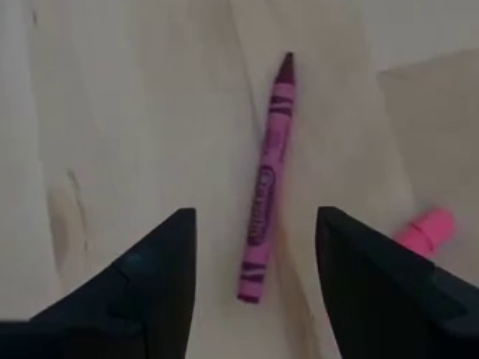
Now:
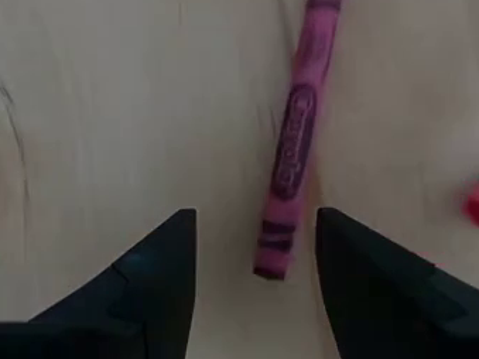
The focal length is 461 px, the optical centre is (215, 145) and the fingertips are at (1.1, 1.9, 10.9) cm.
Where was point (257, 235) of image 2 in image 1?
[239, 272]
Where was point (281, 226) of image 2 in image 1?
[256, 265]
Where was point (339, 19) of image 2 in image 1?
[292, 120]
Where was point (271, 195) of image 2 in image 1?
[247, 243]
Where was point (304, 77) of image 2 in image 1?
[266, 161]
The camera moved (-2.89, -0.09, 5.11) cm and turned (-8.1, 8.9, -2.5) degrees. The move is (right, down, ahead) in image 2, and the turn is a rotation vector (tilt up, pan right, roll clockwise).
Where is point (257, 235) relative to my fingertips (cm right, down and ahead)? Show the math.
In image 1: (239, 272)
Lens distortion: small
Corrected for the turn = (239, 272) rotated by (8.1, -8.9, 2.5) degrees = (163, 204)
Disparity in x = 163 − 257 = -94 px
Pixels from centre = 163 − 215 = -52 px
Depth = (focal length × move right − pixels from centre × move ahead) ÷ disparity = (461 × (-2.89) − (-52) × 5.11) ÷ (-94) = (-1332.29 − (-265.72)) ÷ (-94) = -1066.57 ÷ (-94) = 11.3 cm
Right of the camera = (x − centre x) × depth ÷ focal length = (257 − 215) × 11.3 ÷ 461 = 1.0 cm
Down from the camera = (y − centre y) × depth ÷ focal length = (235 − 145) × 11.3 ÷ 461 = 2.2 cm
From the fingertips = (right, down, depth) − fingertips = (1.0, 2.2, 11.3) − (1.1, 1.9, 10.9) = (-0.1, 0.3, 0.4) cm
Between the fingers? yes
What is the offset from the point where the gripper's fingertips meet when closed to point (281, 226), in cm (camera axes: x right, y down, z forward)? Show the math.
In image 1: (256, 265)
Lens distortion: small
Corrected for the turn = (256, 265) rotated by (8.1, -8.9, 2.5) degrees = (180, 197)
Disparity in x = 180 − 281 = -101 px
Pixels from centre = 180 − 215 = -35 px
Depth = (focal length × move right − pixels from centre × move ahead) ÷ disparity = (461 × (-2.89) − (-35) × 5.11) ÷ (-101) = (-1332.29 − (-178.85)) ÷ (-101) = -1153.44 ÷ (-101) = 11.4 cm
Right of the camera = (x − centre x) × depth ÷ focal length = (281 − 215) × 11.4 ÷ 461 = 1.6 cm
Down from the camera = (y − centre y) × depth ÷ focal length = (226 − 145) × 11.4 ÷ 461 = 2.0 cm
From the fingertips = (right, down, depth) − fingertips = (1.6, 2.0, 11.4) − (1.1, 1.9, 10.9) = (0.5, 0.1, 0.5) cm
Between the fingers? yes
